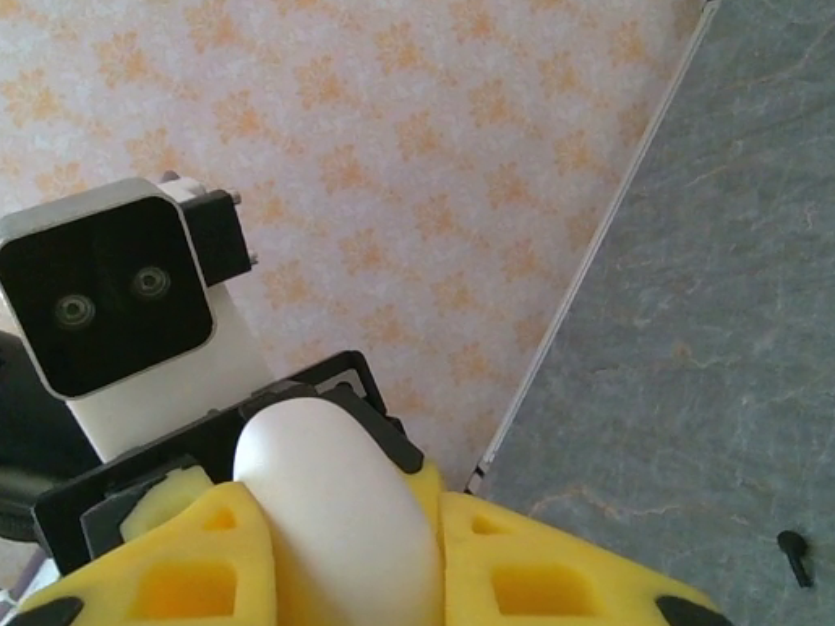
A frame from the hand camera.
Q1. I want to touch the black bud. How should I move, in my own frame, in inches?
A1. Right: 10.4in; down: 9.6in; forward: 8.1in

